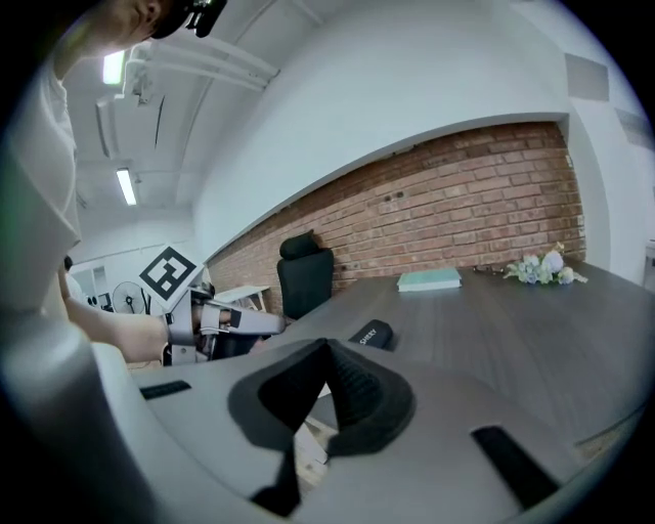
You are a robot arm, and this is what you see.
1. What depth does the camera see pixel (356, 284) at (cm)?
around 88.5 cm
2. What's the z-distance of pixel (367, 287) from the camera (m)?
around 0.779 m
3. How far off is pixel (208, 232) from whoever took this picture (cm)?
around 235.0 cm
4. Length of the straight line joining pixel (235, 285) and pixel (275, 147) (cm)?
around 207.7 cm
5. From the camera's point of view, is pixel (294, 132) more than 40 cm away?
yes
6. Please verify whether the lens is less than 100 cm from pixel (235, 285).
no
